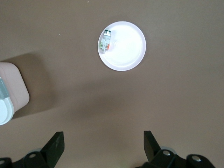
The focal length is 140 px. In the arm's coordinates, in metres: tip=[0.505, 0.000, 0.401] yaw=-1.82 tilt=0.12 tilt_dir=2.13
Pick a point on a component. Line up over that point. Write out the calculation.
Component: pixel (105, 42)
Going straight down, the gripper lands at: (117, 79)
Error right in the picture ≈ -0.041 m
Error up in the picture ≈ 0.146 m
Picture right, in the arm's axes = (cos(yaw), sin(yaw)) = (cos(-1.82), sin(-1.82)) = (-0.247, -0.969)
Picture up, in the arm's axes = (-sin(yaw), cos(yaw)) = (0.969, -0.247)
Move = error right * picture right + error up * picture up = -0.041 * (-0.247, -0.969) + 0.146 * (0.969, -0.247) = (0.152, 0.004) m
Goal = tip + move = (0.505, 0.000) + (0.152, 0.004) = (0.657, 0.004) m
Distance to move = sqrt(0.152^2 + 0.004^2) = 0.152 m
Lined up already (within 0.02 m)? 0.152 >= 0.02, so no
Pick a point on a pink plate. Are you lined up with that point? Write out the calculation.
Pink plate: pixel (129, 45)
Going straight down, the gripper lands at: (117, 79)
Error right in the picture ≈ 0.050 m
Error up in the picture ≈ 0.135 m
Picture right, in the arm's axes = (cos(yaw), sin(yaw)) = (cos(-1.82), sin(-1.82)) = (-0.247, -0.969)
Picture up, in the arm's axes = (-sin(yaw), cos(yaw)) = (0.969, -0.247)
Move = error right * picture right + error up * picture up = 0.050 * (-0.247, -0.969) + 0.135 * (0.969, -0.247) = (0.118, -0.082) m
Goal = tip + move = (0.505, 0.000) + (0.118, -0.082) = (0.623, -0.082) m
Distance to move = sqrt(0.118^2 + (-0.082)^2) = 0.144 m
Lined up (within 0.02 m)? 0.144 >= 0.02, so no
